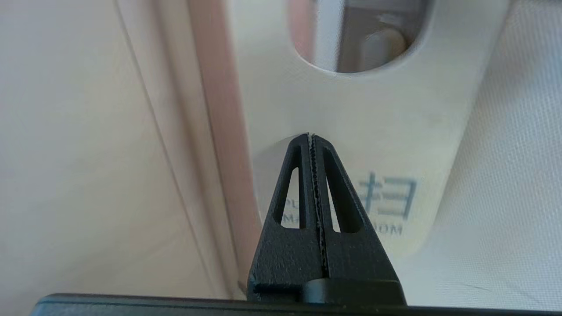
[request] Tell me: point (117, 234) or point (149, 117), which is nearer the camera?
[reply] point (149, 117)
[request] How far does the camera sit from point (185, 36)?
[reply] around 49.8 cm
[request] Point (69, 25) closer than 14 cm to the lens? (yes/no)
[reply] no
